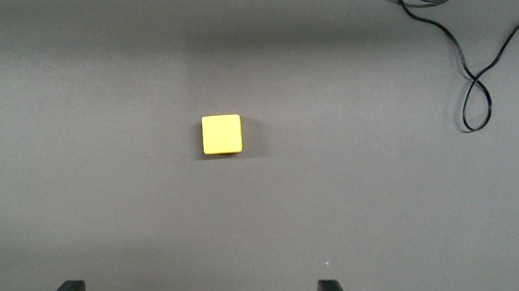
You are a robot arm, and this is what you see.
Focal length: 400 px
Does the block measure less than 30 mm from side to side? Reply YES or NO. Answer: NO.
